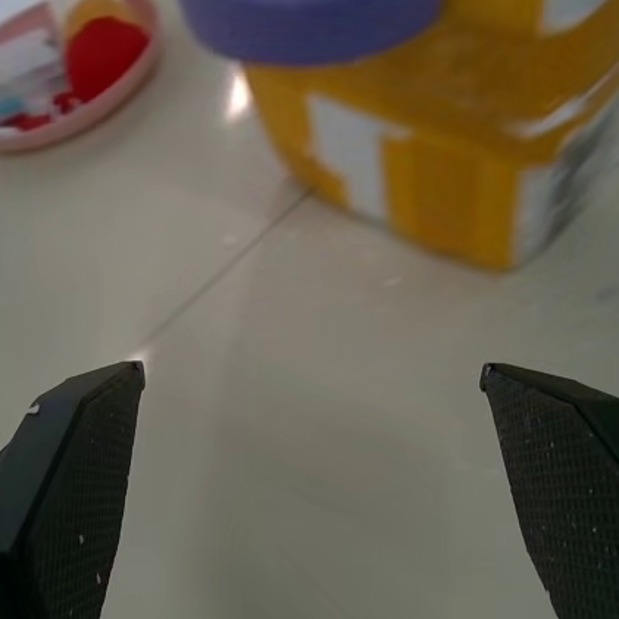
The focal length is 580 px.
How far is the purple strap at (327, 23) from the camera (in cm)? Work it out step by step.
Actual size ≈ 7.6 cm
Endpoints: (190, 23), (430, 23)
Size in pixels = 430 - 190 = 240 px
Depth = focal length · actual size / size in pixels = 580 · 7.6 / 240 = 18.4 cm
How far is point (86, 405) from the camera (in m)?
0.077
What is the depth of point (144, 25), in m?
0.466
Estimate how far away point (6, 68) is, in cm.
46.5
